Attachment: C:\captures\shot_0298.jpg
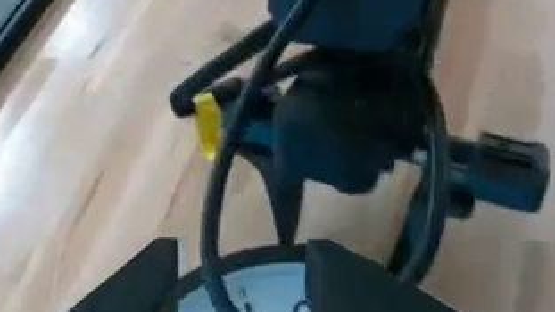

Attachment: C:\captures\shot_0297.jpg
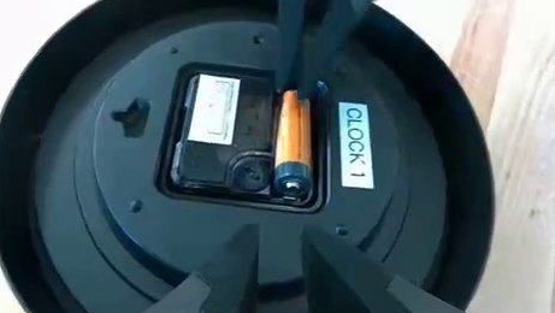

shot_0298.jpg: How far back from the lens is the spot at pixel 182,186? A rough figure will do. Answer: about 41 cm
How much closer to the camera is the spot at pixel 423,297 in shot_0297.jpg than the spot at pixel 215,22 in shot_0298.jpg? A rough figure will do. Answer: 45 cm
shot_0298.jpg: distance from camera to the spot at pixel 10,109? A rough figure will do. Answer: about 49 cm
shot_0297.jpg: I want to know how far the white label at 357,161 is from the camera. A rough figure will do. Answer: about 16 cm
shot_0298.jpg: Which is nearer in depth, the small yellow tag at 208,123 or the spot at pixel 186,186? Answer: the small yellow tag at 208,123
